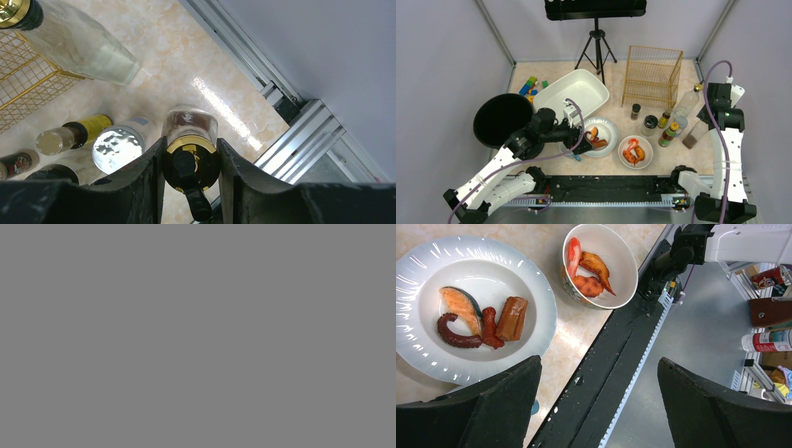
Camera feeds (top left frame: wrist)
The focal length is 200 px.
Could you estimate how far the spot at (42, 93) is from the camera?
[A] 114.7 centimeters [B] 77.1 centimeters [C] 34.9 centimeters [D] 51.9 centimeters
C
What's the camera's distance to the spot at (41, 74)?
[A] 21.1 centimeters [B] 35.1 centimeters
B
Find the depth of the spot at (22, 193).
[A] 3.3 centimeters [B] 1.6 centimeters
A
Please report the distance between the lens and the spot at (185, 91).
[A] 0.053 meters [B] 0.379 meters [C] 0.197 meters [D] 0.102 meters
B
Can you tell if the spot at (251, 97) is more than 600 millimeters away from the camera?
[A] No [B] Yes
A
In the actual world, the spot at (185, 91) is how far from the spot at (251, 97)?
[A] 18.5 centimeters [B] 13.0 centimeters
B
